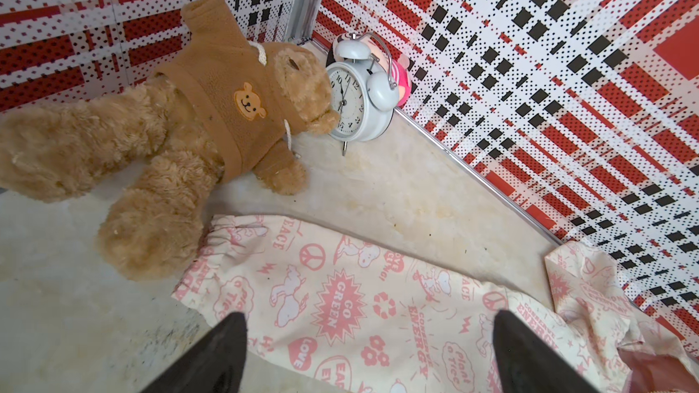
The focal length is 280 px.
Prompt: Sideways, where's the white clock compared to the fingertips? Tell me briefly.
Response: 0.3 centimetres to the left or so.

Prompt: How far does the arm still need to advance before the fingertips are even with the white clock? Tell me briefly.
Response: 29.7 centimetres forward.

